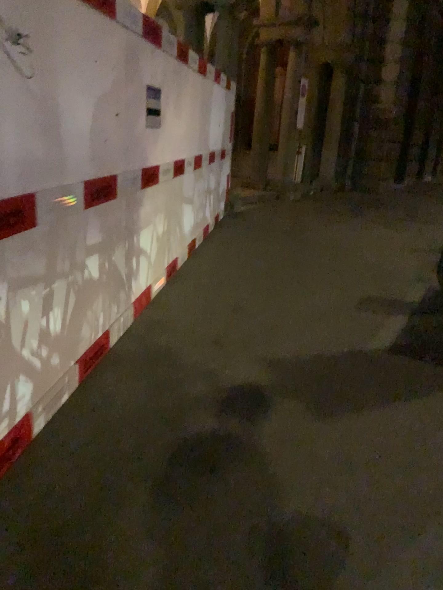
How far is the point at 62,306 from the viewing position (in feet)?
8.17

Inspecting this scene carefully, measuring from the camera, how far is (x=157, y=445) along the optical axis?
2.30 metres

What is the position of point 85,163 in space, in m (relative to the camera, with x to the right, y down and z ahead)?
(-0.68, -0.63, 2.44)

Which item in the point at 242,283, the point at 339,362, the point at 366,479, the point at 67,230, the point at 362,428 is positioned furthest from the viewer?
the point at 242,283

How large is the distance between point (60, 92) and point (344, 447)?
1.99 m

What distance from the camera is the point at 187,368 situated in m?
3.03

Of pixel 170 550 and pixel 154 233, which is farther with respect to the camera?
pixel 154 233

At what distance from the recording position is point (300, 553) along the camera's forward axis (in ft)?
5.78

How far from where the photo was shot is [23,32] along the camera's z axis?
1182 mm

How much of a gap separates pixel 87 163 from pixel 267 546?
195 centimetres

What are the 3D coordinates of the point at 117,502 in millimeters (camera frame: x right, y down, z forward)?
(-409, 850, 1937)

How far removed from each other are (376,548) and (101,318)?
206 cm

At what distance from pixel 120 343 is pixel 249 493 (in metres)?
1.57

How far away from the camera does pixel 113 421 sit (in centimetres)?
245

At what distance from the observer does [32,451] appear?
220 cm

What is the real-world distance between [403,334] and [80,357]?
2460 mm

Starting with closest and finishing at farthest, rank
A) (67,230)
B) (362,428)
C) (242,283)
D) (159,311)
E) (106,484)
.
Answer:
1. (106,484)
2. (67,230)
3. (362,428)
4. (159,311)
5. (242,283)

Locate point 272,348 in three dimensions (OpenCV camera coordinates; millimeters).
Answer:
(362, 418, 3422)

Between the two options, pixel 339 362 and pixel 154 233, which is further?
pixel 154 233

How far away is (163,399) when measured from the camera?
2.69m

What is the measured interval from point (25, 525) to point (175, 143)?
350 cm

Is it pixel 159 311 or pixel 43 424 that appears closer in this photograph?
pixel 43 424

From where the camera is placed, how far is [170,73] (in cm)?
413
